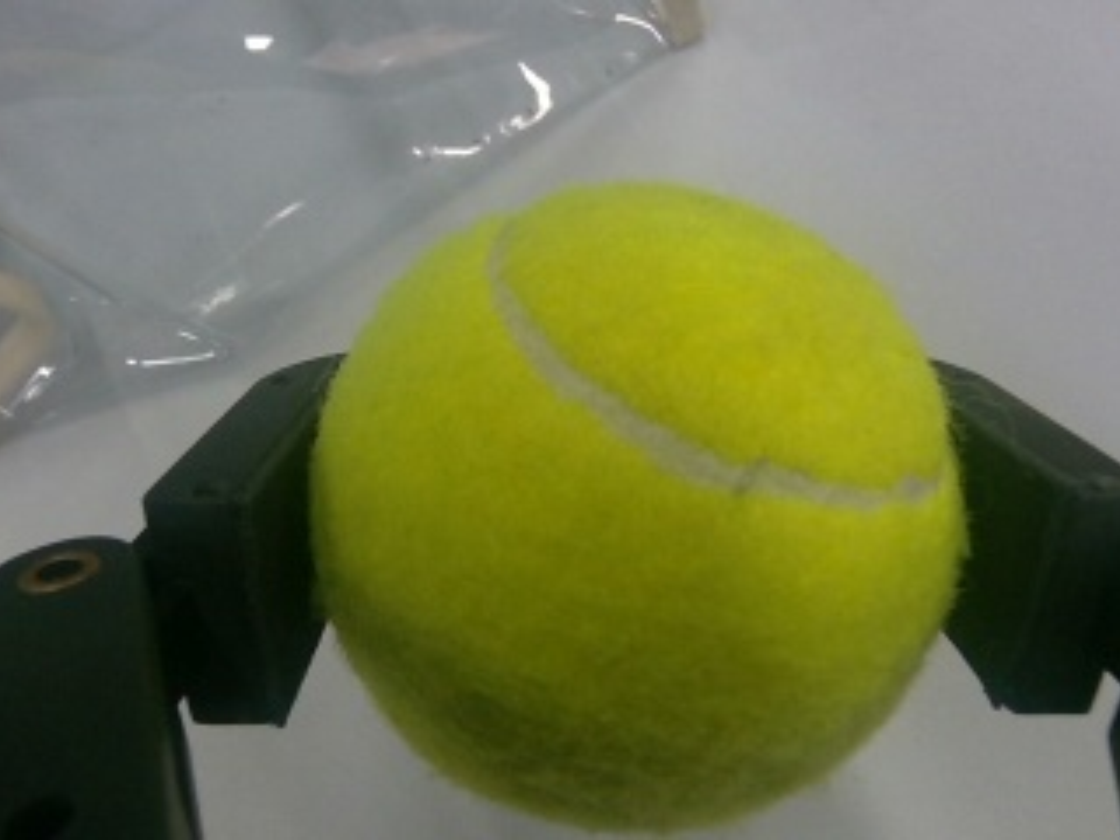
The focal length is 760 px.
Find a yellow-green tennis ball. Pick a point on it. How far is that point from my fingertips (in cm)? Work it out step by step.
Where the fingertips would meet: at (618, 463), depth ~ 11.2 cm
Yellow-green tennis ball: at (638, 498), depth ~ 6.3 cm
Ahead = object depth - fingertip depth = 6.3 - 11.2 = -4.9 cm
Right of the fingertips ~ -0.2 cm
Down from the fingertips ~ 0.0 cm
Straight-line distance = sqrt(ahead**2 + right**2 + down**2) = sqrt((-4.9)**2 + (-0.2)**2 + 0.0**2) = 4.9 cm
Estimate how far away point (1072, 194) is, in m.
0.204
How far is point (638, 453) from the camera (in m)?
0.064
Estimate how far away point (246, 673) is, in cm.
7.5
